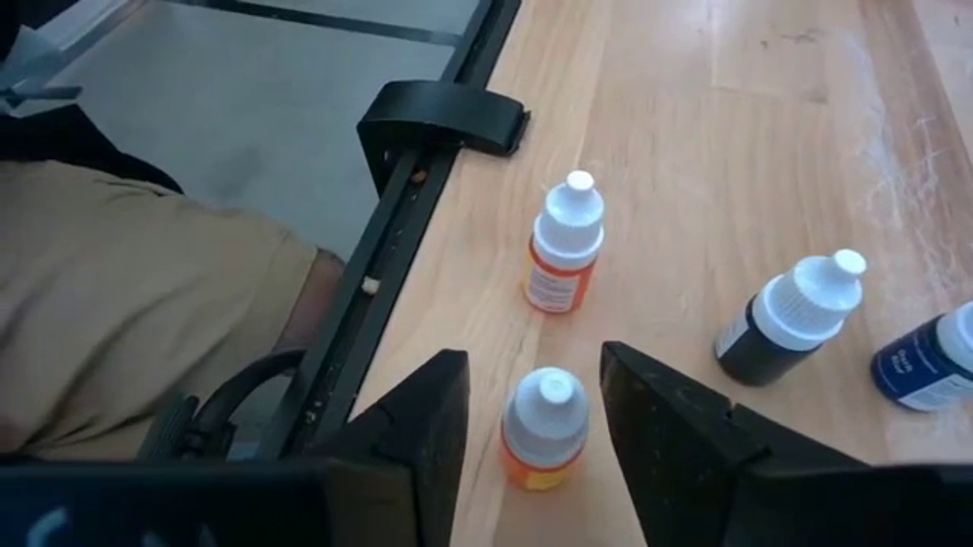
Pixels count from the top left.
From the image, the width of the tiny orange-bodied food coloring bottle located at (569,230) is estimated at 0.017 m.
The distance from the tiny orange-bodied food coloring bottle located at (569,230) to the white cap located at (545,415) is 0.045 m.
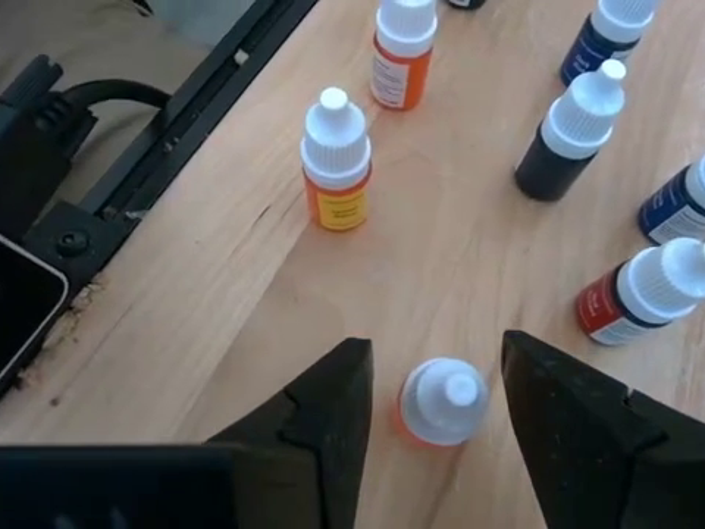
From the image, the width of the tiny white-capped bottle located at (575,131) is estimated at 0.017 m.
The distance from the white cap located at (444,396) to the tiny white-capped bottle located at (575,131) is 0.081 m.
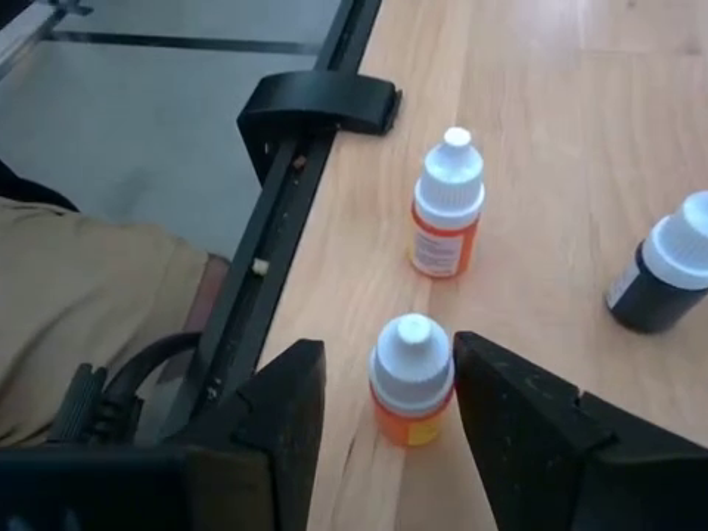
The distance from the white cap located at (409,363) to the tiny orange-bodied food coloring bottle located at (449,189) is 0.044 m.
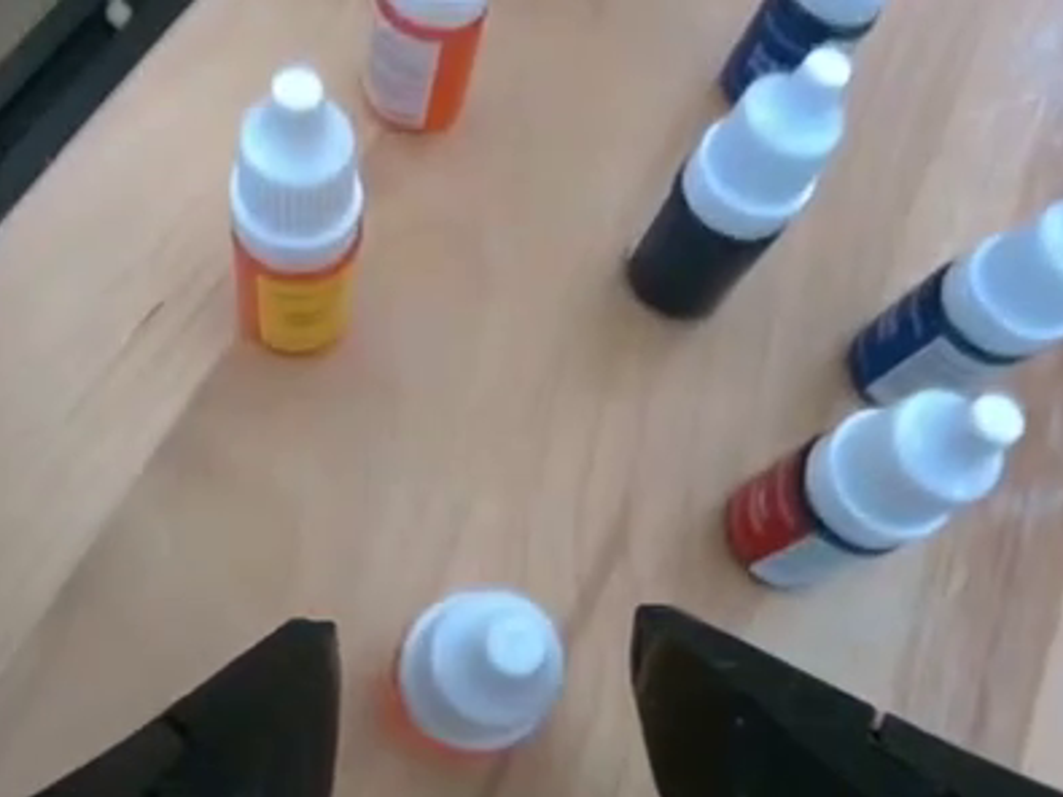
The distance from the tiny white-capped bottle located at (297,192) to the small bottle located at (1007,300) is 0.100 m.
